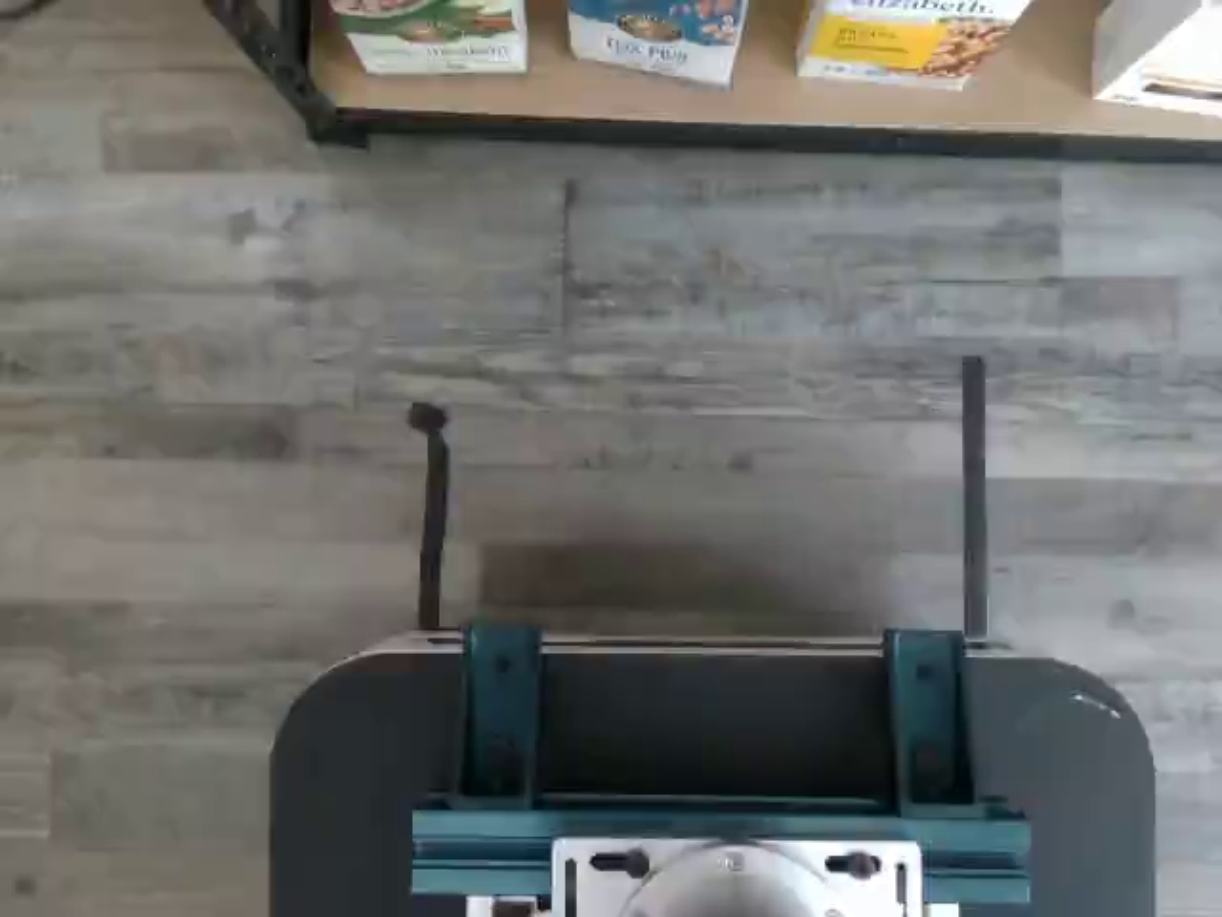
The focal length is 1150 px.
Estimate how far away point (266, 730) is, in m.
0.989
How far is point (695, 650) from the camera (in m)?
0.661
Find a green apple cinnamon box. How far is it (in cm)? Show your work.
Pixel: (401, 37)
Edges: (350, 37), (526, 37)
Size in pixels = 526 - 350 = 176 px
Physical size ≈ 12.7 cm
Distance from the camera = focal length × physical size / size in pixels = 1150 × 12.7 / 176 = 83.0 cm
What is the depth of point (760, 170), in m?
0.990
